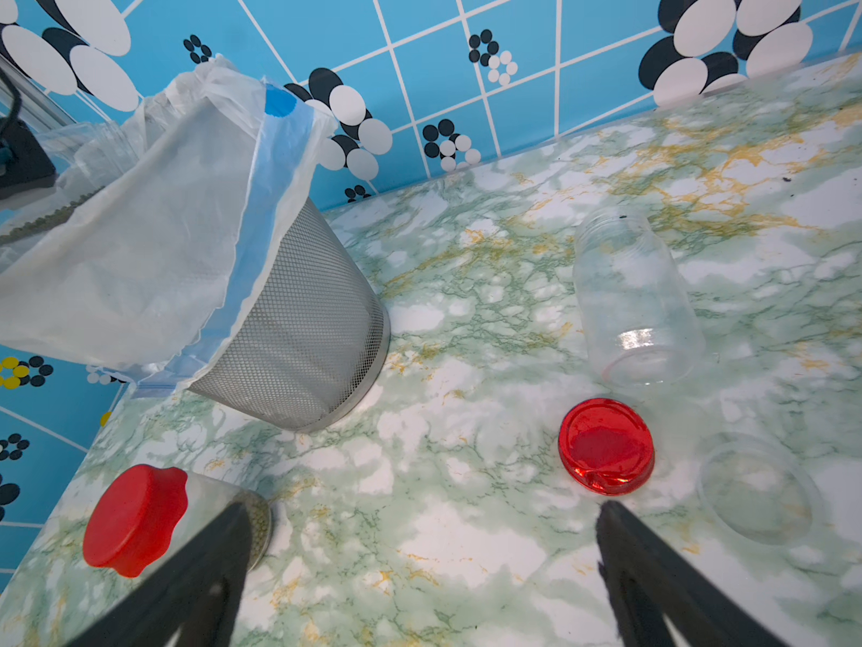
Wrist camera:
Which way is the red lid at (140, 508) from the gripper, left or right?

left

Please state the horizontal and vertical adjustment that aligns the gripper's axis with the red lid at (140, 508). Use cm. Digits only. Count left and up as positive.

19.9, -14.3

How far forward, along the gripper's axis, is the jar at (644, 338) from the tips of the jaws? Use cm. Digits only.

16.0

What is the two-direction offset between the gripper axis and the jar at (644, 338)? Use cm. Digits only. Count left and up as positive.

-15.9, -3.9

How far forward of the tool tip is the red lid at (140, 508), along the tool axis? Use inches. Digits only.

4.3

